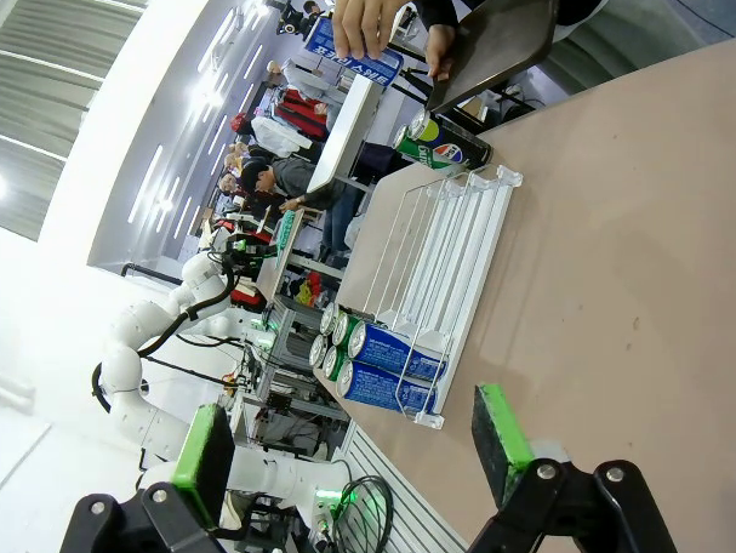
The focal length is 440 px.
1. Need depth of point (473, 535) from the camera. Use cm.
43.3 cm.
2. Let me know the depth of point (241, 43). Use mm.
6431 mm.
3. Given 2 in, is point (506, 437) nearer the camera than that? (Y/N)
N.
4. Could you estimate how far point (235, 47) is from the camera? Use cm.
635.0 cm.
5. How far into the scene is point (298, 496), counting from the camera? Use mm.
1024 mm.
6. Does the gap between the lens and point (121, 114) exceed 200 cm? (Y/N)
Y.
